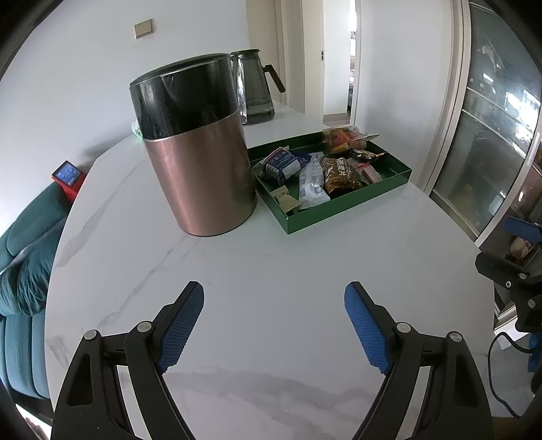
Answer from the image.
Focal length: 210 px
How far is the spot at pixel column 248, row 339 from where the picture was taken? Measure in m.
Roughly 0.201 metres.
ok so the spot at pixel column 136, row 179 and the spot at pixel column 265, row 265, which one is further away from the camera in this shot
The spot at pixel column 136, row 179 is deeper.
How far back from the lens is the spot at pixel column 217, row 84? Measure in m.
About 0.173 metres from the camera.
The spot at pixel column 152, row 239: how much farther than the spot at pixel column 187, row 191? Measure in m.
Depth difference is 0.063 metres.
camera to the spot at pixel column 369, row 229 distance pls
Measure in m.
The spot at pixel column 369, row 229 sits about 0.290 metres away.
